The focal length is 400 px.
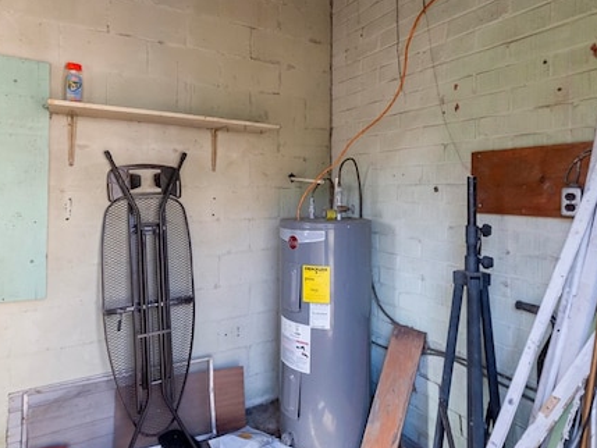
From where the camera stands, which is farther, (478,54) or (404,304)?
(404,304)

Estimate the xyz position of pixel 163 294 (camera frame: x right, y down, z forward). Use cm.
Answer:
(-70, 36, 209)

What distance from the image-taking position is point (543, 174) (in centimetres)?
158

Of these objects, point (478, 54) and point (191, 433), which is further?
point (191, 433)

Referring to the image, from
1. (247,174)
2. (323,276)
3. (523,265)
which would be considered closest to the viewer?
(523,265)

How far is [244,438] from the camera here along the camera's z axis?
2191 millimetres

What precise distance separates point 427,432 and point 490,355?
0.75m

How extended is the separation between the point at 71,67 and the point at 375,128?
64.0 inches

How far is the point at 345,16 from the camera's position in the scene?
2.56 meters

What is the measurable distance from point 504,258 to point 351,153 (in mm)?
1117

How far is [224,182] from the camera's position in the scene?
7.71 ft

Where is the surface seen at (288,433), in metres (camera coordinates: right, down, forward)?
(-0.06, 1.09, 2.16)

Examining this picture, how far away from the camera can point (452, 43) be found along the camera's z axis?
74.6 inches

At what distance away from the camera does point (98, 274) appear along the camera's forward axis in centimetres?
204

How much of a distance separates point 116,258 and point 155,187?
0.41 meters

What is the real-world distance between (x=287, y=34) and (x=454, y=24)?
41.4 inches

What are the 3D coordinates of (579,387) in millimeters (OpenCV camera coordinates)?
(867, 502, 1315)

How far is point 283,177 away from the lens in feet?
8.36

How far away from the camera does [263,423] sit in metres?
2.40

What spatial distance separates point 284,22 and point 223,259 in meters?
1.53

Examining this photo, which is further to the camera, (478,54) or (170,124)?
(170,124)

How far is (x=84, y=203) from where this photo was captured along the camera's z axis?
1978 millimetres

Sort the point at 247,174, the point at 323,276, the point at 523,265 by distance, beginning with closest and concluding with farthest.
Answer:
the point at 523,265, the point at 323,276, the point at 247,174
